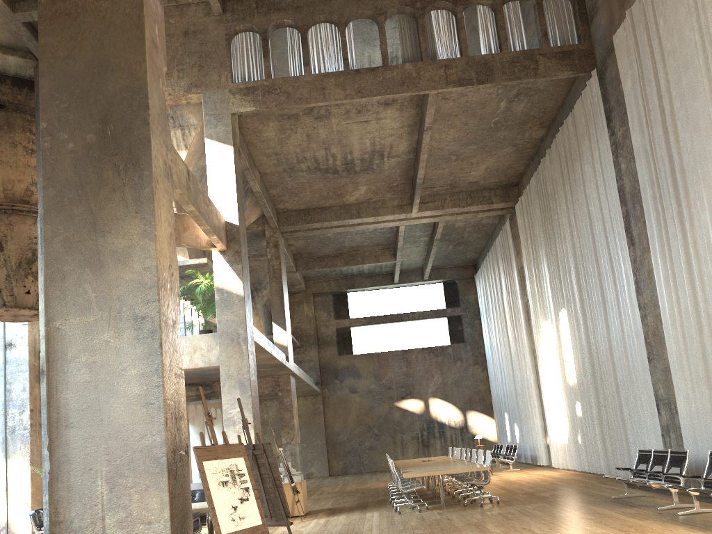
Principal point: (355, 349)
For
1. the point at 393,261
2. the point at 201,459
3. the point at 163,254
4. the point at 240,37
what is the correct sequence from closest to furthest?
the point at 201,459
the point at 163,254
the point at 240,37
the point at 393,261

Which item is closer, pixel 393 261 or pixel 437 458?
pixel 437 458

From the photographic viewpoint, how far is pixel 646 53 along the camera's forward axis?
34.7 feet

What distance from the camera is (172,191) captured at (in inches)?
254

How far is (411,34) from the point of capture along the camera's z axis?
1384 cm

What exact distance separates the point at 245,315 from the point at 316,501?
600 centimetres

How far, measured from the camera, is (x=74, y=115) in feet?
19.7

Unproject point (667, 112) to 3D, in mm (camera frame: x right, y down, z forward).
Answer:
(5130, -3893, 10052)

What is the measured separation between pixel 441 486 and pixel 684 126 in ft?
25.2

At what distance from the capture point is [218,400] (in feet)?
67.0

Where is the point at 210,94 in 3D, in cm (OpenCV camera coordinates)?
(-320, -560, 1344)

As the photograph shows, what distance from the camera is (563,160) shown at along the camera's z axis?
50.3 ft

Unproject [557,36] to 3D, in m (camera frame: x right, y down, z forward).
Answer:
(4.51, -7.02, 13.69)

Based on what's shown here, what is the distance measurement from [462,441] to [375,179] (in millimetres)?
14386

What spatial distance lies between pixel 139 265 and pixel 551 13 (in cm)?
1236

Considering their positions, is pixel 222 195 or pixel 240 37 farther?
pixel 240 37

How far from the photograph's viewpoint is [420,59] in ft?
45.0

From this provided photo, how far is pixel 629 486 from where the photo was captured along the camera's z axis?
1072 centimetres

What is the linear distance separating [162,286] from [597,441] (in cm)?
1237

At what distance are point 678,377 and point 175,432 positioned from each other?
8.76m

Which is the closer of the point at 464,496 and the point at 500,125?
the point at 464,496

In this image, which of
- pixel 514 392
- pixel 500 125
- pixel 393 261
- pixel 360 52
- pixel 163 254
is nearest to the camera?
pixel 163 254

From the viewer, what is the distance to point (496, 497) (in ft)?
38.7
